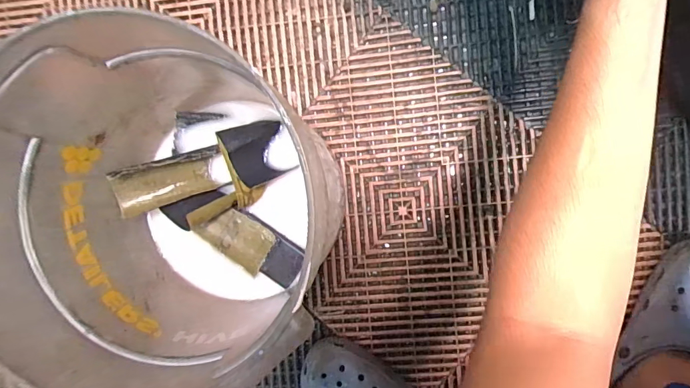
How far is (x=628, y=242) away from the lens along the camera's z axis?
9.41 inches

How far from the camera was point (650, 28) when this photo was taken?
243mm

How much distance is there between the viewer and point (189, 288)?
0.549 m

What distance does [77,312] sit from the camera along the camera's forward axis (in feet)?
1.393

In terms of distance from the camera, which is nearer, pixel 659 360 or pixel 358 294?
pixel 659 360

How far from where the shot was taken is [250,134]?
54.4cm

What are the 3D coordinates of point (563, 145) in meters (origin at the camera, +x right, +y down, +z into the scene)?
(0.132, -0.029, 0.243)

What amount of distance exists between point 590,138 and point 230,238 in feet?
1.470

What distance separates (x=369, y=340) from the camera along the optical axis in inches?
23.80

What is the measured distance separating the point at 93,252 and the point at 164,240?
0.342ft

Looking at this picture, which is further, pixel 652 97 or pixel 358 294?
pixel 358 294

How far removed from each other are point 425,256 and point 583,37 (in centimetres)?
39.2

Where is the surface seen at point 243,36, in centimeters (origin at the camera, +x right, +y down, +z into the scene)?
(-14.3, -22.6, 62.4)

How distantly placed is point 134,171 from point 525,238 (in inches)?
17.34

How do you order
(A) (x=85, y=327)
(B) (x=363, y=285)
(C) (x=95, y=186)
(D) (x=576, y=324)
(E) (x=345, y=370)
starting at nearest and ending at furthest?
(D) (x=576, y=324)
(A) (x=85, y=327)
(C) (x=95, y=186)
(E) (x=345, y=370)
(B) (x=363, y=285)

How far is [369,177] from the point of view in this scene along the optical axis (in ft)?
1.995

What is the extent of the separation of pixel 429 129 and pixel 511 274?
376 millimetres

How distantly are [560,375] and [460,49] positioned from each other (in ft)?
1.591

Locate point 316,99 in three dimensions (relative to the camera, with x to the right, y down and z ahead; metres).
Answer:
(-0.038, -0.137, 0.619)

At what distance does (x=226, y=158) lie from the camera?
54.1cm

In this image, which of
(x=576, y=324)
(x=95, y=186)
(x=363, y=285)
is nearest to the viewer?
(x=576, y=324)

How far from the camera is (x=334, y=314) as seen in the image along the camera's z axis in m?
0.618

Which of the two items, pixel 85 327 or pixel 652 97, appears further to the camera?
pixel 85 327
